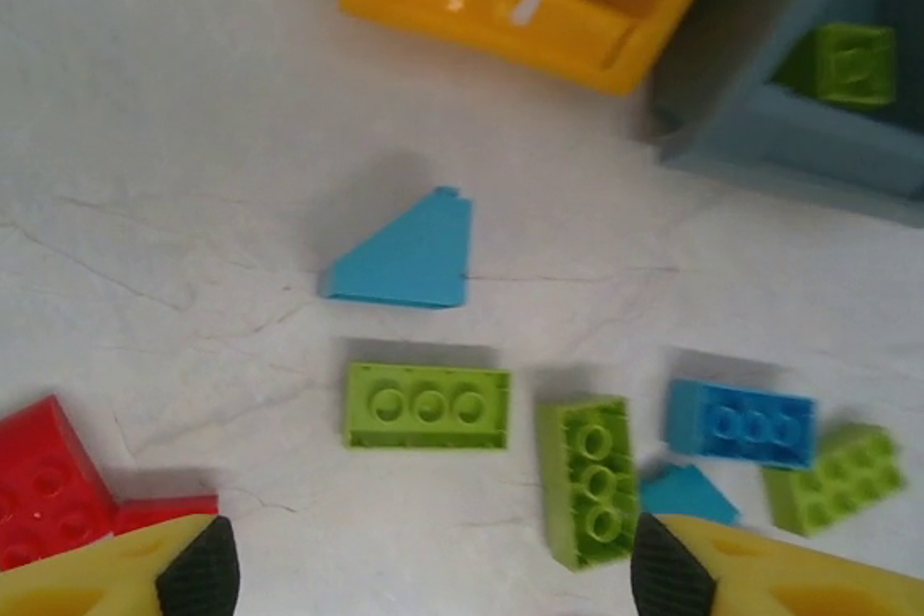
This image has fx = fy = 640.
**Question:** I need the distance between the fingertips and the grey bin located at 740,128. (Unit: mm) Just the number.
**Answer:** 206

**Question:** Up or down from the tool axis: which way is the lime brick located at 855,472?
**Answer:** down

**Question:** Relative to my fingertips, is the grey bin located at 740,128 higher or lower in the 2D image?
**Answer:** higher

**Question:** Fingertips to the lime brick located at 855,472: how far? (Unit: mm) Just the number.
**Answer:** 281

